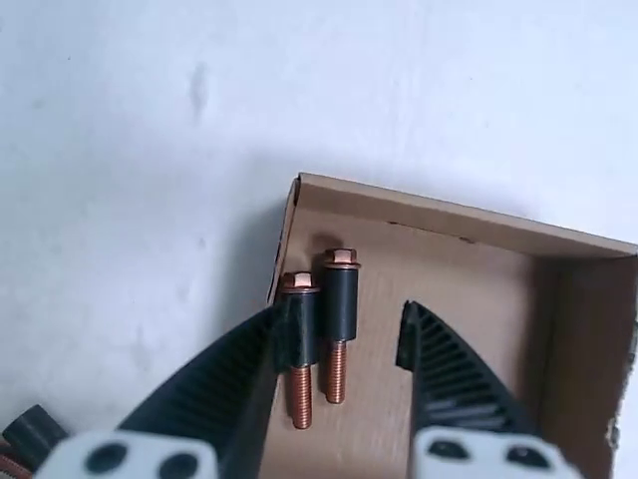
Under 15 cm from the camera, the spot at x=526, y=135? Answer: no
If I'm looking through this camera, how far away is the cardboard box at pixel x=449, y=222? Roughly is fine. Answer: about 19 cm
How far does the camera sit from the spot at x=234, y=416? Roughly is fine. Answer: about 9 cm
Where along the depth axis is the spot at x=317, y=374, counting from the camera? Roughly is fine. Answer: about 21 cm
how far between the spot at x=526, y=135 and the spot at x=53, y=192
Roughly is fine. Answer: about 23 cm
the camera and the spot at x=53, y=192 more than 40 cm apart? Answer: no
Tell me the distance from the viewpoint to the spot at x=224, y=143. Roughly is fine. Answer: about 22 cm
